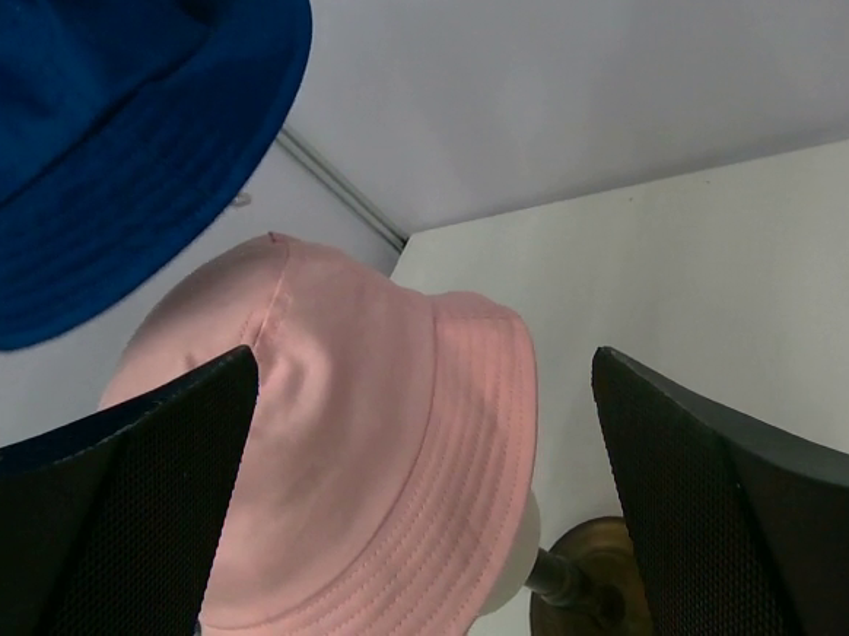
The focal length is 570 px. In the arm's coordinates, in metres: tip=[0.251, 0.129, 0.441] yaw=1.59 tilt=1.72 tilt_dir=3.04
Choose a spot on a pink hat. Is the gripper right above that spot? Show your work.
Pink hat: at (381, 496)
Going straight down, the gripper lands: below the picture
Error right in the picture ≈ -0.081 m
Error up in the picture ≈ 0.019 m
Picture right, in the arm's axes = (cos(yaw), sin(yaw)) = (cos(1.59), sin(1.59)) = (-0.019, 1.000)
Picture up, in the arm's axes = (-sin(yaw), cos(yaw)) = (-1.000, -0.019)
Move = error right × picture right + error up × picture up = -0.081 × (-0.019, 1.000) + 0.019 × (-1.000, -0.019) = (-0.017, -0.081) m
Target = tip + move = (0.251, 0.129) + (-0.017, -0.081) = (0.234, 0.048) m
Distance to move = √((-0.017)² + (-0.081)²) = 0.083 m
Lined up (within 0.02 m)? 0.083 ≥ 0.02, so no
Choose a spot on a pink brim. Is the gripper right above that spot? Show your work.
Pink brim: at (422, 578)
Going straight down, the gripper lands: below the picture
Error right in the picture ≈ -0.083 m
Error up in the picture ≈ -0.003 m
Picture right, in the arm's axes = (cos(yaw), sin(yaw)) = (cos(1.59), sin(1.59)) = (-0.019, 1.000)
Picture up, in the arm's axes = (-sin(yaw), cos(yaw)) = (-1.000, -0.019)
Move = error right × picture right + error up × picture up = -0.083 × (-0.019, 1.000) + (-0.003) × (-1.000, -0.019) = (0.005, -0.083) m
Target = tip + move = (0.251, 0.129) + (0.005, -0.083) = (0.256, 0.046) m
Distance to move = √(0.005² + (-0.083)²) = 0.083 m
Lined up (within 0.02 m)? 0.083 ≥ 0.02, so no
